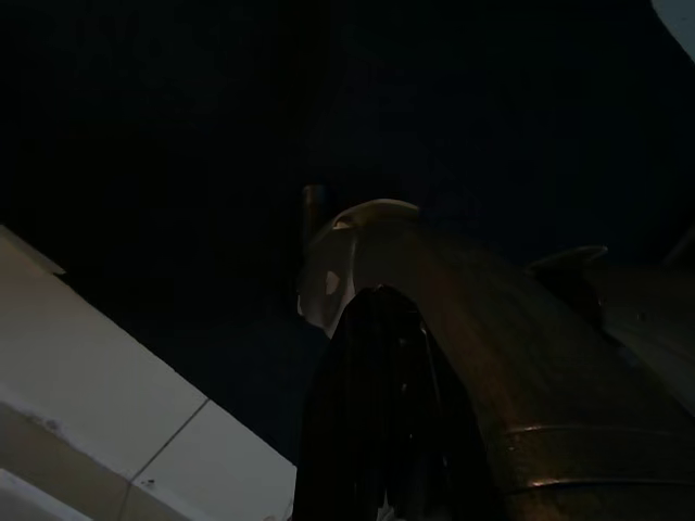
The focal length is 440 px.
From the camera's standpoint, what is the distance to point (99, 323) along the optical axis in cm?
61.0

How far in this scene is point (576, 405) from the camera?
110mm

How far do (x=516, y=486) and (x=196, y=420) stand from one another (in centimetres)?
70.5

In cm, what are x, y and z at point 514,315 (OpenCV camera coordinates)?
(5.0, 1.7, 13.5)

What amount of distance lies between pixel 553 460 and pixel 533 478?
0.011 meters

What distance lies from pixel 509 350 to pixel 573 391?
1.8 centimetres

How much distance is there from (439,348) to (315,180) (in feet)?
1.913

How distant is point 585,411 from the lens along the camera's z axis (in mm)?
109

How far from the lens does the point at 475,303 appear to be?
0.466ft

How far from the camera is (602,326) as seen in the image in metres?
0.310

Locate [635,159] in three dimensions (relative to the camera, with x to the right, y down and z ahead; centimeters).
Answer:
(54.4, -19.2, 84.1)

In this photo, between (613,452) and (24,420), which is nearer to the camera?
(613,452)

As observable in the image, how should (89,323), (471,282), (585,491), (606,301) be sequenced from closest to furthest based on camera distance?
(585,491) → (471,282) → (606,301) → (89,323)

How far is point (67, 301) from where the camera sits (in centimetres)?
58.8

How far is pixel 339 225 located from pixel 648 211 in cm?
81.6

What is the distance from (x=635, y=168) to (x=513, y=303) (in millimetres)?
881

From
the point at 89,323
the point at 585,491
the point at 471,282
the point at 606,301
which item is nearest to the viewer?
the point at 585,491

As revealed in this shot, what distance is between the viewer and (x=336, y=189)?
2.158 ft

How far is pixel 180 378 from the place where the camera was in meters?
0.671

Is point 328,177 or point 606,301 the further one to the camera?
point 328,177

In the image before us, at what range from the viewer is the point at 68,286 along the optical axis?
0.585 metres

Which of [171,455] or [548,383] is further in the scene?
[171,455]

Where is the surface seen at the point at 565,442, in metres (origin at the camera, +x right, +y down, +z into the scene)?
(0.049, 0.042, 0.102)
